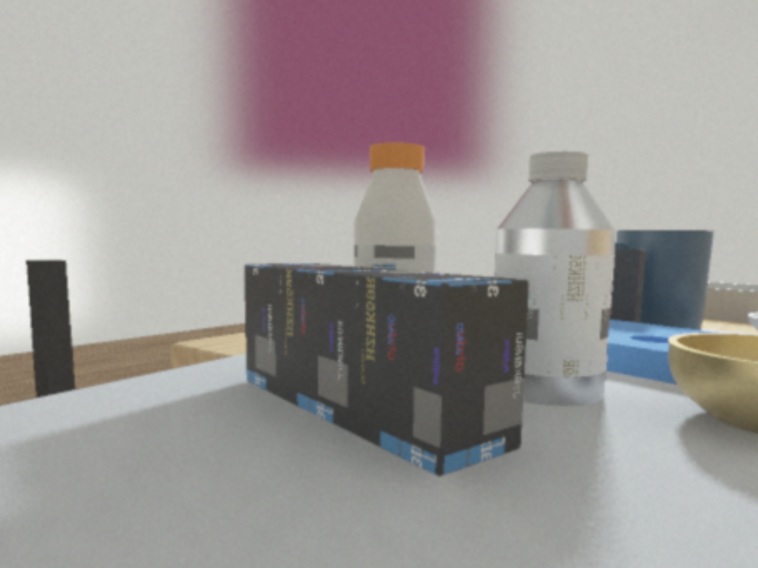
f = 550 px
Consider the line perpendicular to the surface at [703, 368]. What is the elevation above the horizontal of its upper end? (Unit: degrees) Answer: 5
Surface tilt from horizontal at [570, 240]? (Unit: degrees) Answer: 90
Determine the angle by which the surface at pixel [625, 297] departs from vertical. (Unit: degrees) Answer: 0
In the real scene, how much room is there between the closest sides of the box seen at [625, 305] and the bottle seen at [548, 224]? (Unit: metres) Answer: 0.169
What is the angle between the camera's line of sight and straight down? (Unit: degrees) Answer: 86
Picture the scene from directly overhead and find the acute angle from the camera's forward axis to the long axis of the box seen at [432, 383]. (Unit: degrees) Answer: 37
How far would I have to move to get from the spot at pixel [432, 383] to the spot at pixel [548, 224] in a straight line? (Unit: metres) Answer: 0.122
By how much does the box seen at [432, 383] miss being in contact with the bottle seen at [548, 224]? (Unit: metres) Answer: 0.053
